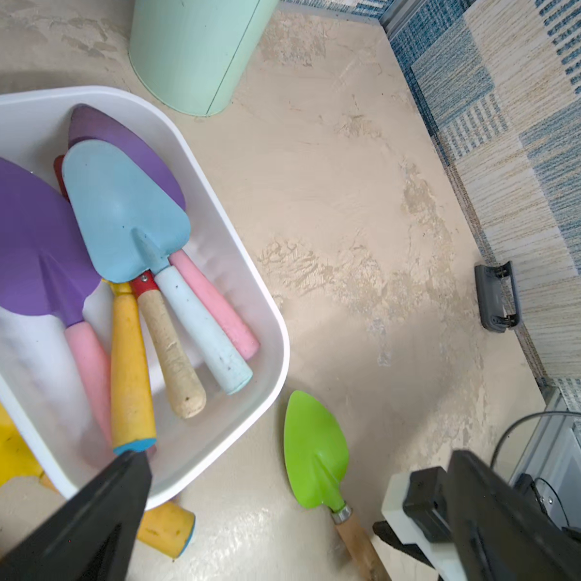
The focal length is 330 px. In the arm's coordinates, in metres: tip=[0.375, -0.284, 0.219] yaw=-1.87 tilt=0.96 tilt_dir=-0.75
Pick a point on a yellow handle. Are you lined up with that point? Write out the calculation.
Yellow handle: pixel (132, 402)
Spot straight below the gripper: (166, 431)
Error right in the image ≈ -0.031 m
Error up in the image ≈ 0.019 m
Image right, in the arm's axes = (cos(yaw), sin(yaw)) = (cos(-1.87), sin(-1.87)) = (-0.295, -0.956)
Image up, in the arm's axes = (-sin(yaw), cos(yaw)) = (0.956, -0.295)
Move = error right × image right + error up × image up = -0.031 × (-0.295, -0.956) + 0.019 × (0.956, -0.295) = (0.027, 0.024) m
Target = tip + move = (0.375, -0.284) + (0.027, 0.024) = (0.402, -0.260) m
Distance to move = √(0.027² + 0.024²) = 0.036 m
Lined up (within 0.02 m)? 0.036 ≥ 0.02, so no
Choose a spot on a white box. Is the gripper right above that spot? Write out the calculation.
White box: pixel (16, 126)
Spot straight below the gripper: (166, 431)
Error right in the image ≈ -0.125 m
Error up in the image ≈ 0.175 m
Image right, in the arm's axes = (cos(yaw), sin(yaw)) = (cos(-1.87), sin(-1.87)) = (-0.295, -0.956)
Image up, in the arm's axes = (-sin(yaw), cos(yaw)) = (0.956, -0.295)
Move = error right × image right + error up × image up = -0.125 × (-0.295, -0.956) + 0.175 × (0.956, -0.295) = (0.204, 0.068) m
Target = tip + move = (0.375, -0.284) + (0.204, 0.068) = (0.579, -0.216) m
Distance to move = √(0.204² + 0.068²) = 0.215 m
Lined up (within 0.02 m)? 0.215 ≥ 0.02, so no
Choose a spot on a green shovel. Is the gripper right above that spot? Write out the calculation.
Green shovel: pixel (313, 436)
Spot straight below the gripper: (166, 431)
Error right in the image ≈ 0.134 m
Error up in the image ≈ -0.008 m
Image right, in the arm's axes = (cos(yaw), sin(yaw)) = (cos(-1.87), sin(-1.87)) = (-0.295, -0.956)
Image up, in the arm's axes = (-sin(yaw), cos(yaw)) = (0.956, -0.295)
Move = error right × image right + error up × image up = 0.134 × (-0.295, -0.956) + (-0.008) × (0.956, -0.295) = (-0.047, -0.126) m
Target = tip + move = (0.375, -0.284) + (-0.047, -0.126) = (0.328, -0.410) m
Distance to move = √((-0.047)² + (-0.126)²) = 0.134 m
Lined up (within 0.02 m)? 0.134 ≥ 0.02, so no
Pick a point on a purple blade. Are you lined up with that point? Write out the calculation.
Purple blade: pixel (32, 265)
Spot straight below the gripper: (166, 431)
Error right in the image ≈ -0.104 m
Error up in the image ≈ 0.102 m
Image right, in the arm's axes = (cos(yaw), sin(yaw)) = (cos(-1.87), sin(-1.87)) = (-0.295, -0.956)
Image up, in the arm's axes = (-sin(yaw), cos(yaw)) = (0.956, -0.295)
Move = error right × image right + error up × image up = -0.104 × (-0.295, -0.956) + 0.102 × (0.956, -0.295) = (0.128, 0.069) m
Target = tip + move = (0.375, -0.284) + (0.128, 0.069) = (0.503, -0.215) m
Distance to move = √(0.128² + 0.069²) = 0.145 m
Lined up (within 0.02 m)? 0.145 ≥ 0.02, so no
